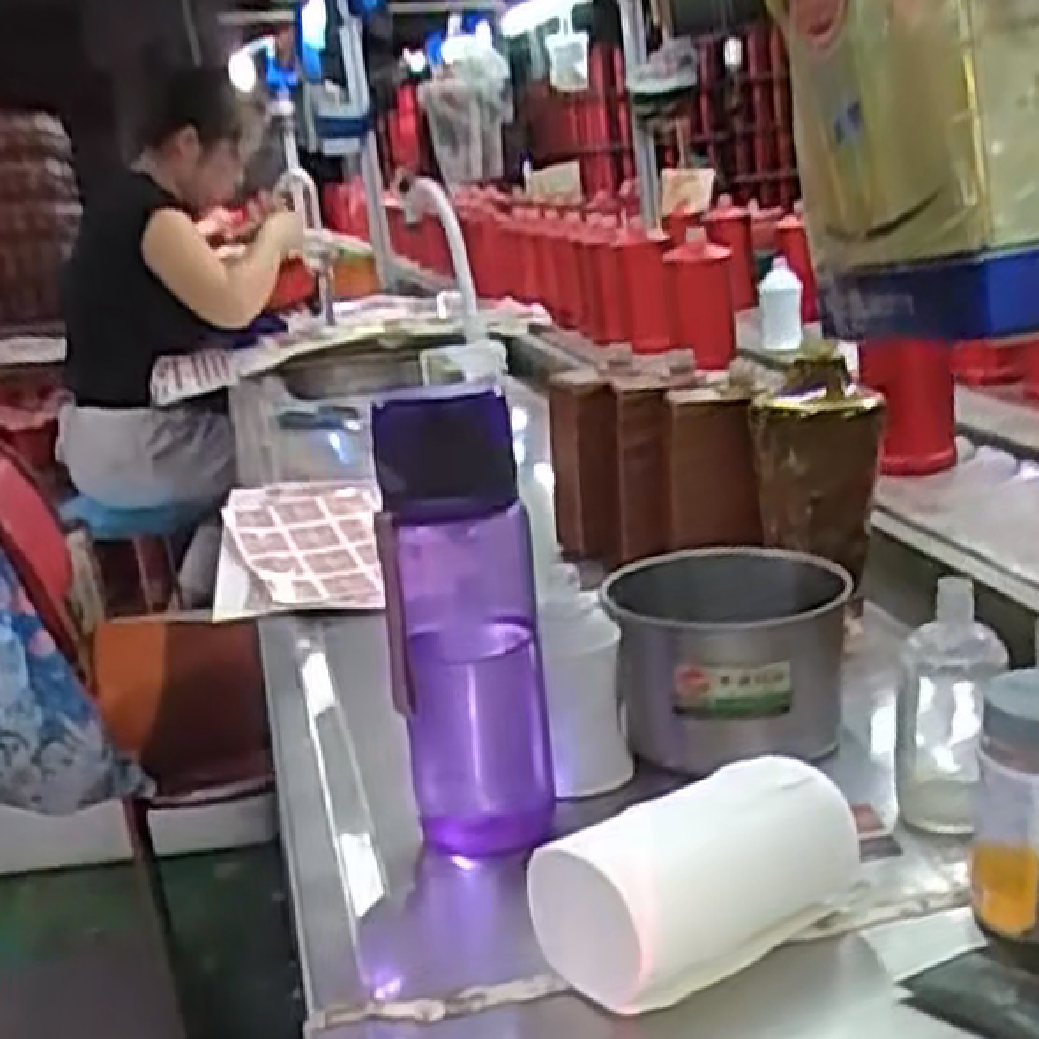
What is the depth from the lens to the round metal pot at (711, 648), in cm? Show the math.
Opposite edges: (599, 598), (852, 598)
Real size parallel to the image plane ≈ 14.5 cm
Apparent size = 852 - 599 = 253 px
Focal length ≈ 1390 px
Depth = focal length * real size / apparent size = 1390 * 14.5 / 253 = 79.7 cm
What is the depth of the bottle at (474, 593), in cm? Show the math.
Opposite edges: (438, 389), (485, 858)
Real size parallel to the image plane ≈ 22.9 cm
Apparent size = sqrt((485 - 438)^2 + (858 - 389)^2) = 471 px
Depth = focal length * real size / apparent size = 1390 * 22.9 / 471 = 67.6 cm
